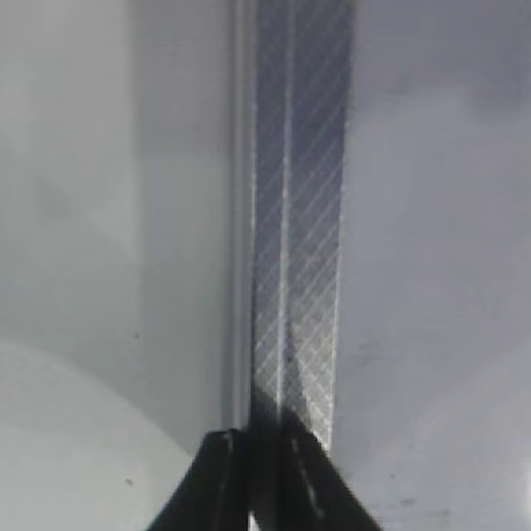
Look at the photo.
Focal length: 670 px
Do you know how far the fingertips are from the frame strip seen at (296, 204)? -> about 5.4 cm
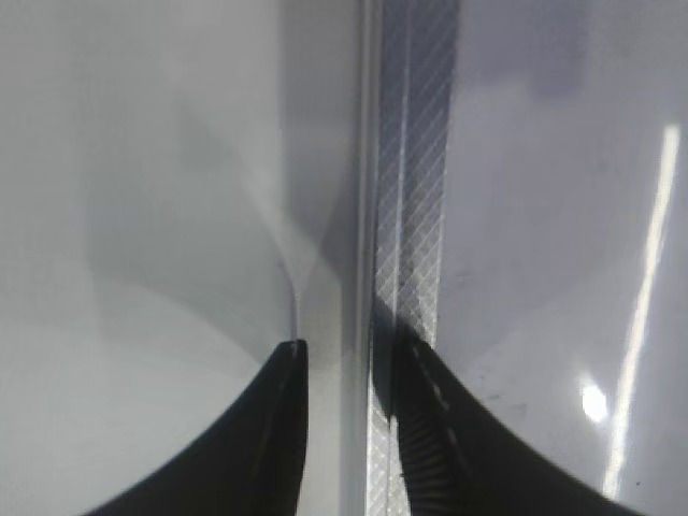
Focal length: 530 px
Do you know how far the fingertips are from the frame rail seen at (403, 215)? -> about 4.2 cm
